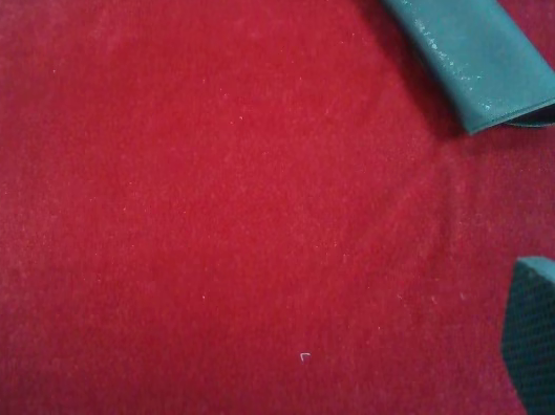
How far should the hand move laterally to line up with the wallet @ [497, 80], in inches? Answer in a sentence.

Relative to the jaws, the side-to-side position of the wallet @ [497, 80] is 7.0 inches to the right.

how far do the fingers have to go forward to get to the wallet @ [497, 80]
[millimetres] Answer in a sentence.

Along the tool axis, the wallet @ [497, 80] sits beyond the tool tip by 305 millimetres.

